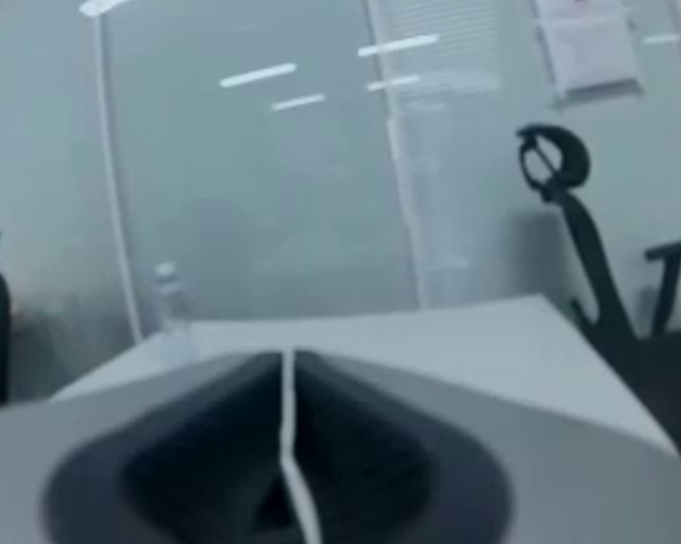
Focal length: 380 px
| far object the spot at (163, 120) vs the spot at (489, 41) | The spot at (163, 120). |
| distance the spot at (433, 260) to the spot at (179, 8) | 1.29 m. |
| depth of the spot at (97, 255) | 1.40 m. |
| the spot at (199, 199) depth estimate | 1.27 m. |
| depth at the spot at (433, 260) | 1.22 m. |
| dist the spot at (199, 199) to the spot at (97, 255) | 0.55 m. |
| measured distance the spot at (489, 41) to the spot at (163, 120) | 1.16 m. |
